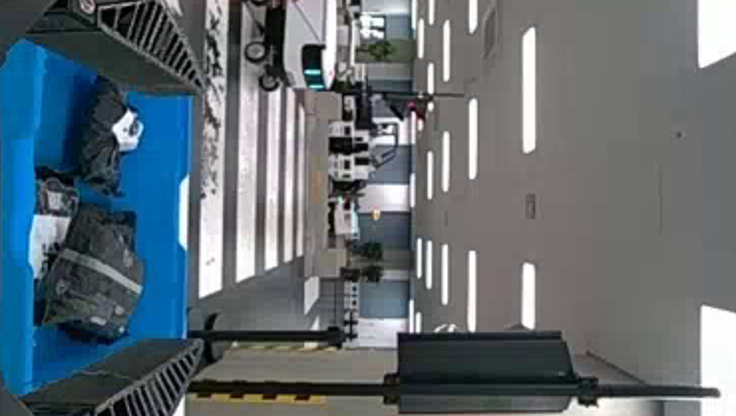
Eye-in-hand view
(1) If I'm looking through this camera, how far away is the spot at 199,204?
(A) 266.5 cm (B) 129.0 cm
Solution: (A)
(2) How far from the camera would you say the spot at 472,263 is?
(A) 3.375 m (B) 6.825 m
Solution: (B)
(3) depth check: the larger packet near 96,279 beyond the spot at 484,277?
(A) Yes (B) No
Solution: (B)
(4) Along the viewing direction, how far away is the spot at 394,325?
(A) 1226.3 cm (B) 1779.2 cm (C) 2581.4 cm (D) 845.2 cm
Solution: (A)
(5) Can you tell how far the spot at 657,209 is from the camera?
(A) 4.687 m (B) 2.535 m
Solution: (B)
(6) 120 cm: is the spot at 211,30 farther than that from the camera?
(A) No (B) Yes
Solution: (B)
